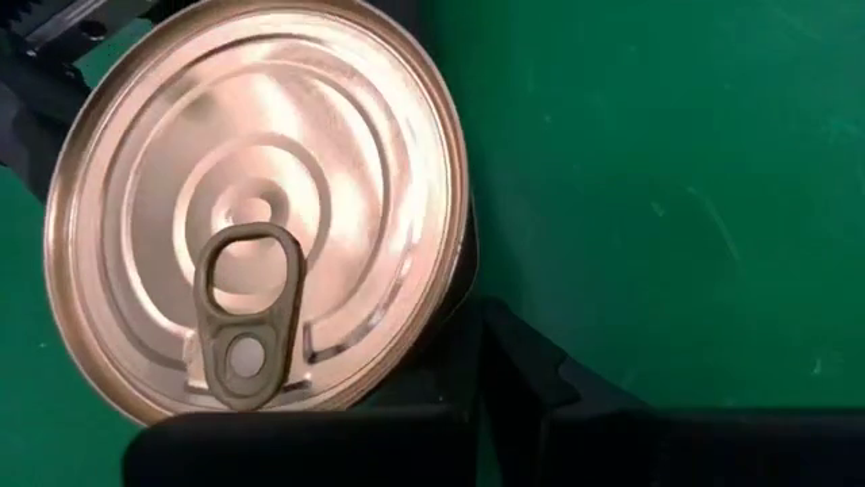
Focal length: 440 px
(1) hmm, the tin lid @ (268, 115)... left of my hand or right?
a: right
b: left
Solution: b
(2) Up or down relative to the camera picture to get the arm pointing at the tin lid?
a: up
b: down
Solution: a
